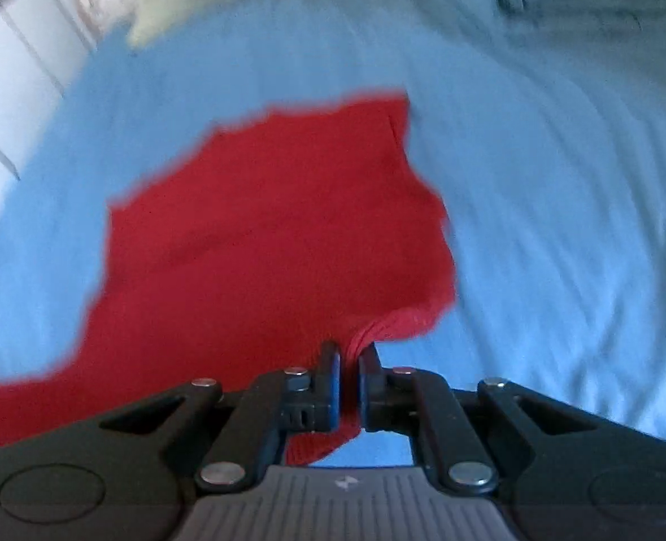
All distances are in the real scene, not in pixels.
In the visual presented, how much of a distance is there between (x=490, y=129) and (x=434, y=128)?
0.06 meters

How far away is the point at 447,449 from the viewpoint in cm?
6.4

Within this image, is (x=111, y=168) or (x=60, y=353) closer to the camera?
(x=60, y=353)

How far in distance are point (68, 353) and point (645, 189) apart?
1.993 feet

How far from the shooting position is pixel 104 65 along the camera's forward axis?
1.08 metres

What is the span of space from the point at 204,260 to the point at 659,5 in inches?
27.58

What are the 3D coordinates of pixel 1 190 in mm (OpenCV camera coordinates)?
(-1037, -243, 994)

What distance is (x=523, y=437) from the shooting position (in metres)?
0.07

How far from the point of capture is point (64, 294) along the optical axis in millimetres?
477

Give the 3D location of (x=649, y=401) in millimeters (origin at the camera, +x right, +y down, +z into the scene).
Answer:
(200, 85, 202)

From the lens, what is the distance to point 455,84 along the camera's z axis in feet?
1.39

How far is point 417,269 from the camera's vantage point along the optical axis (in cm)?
31.6

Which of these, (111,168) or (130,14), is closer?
(111,168)

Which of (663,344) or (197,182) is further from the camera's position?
(197,182)

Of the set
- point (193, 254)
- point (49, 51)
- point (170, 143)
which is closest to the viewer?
point (193, 254)

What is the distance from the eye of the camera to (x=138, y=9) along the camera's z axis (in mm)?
1085

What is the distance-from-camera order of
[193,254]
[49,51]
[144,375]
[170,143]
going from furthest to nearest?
[49,51]
[170,143]
[193,254]
[144,375]

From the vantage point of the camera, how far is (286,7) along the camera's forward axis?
78.0cm

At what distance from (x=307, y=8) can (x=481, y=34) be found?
42.3 centimetres

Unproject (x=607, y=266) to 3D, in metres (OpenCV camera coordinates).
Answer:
(0.200, -0.002, 0.259)

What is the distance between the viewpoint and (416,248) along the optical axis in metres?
0.33

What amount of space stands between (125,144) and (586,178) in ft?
2.28

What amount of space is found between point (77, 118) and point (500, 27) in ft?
3.19
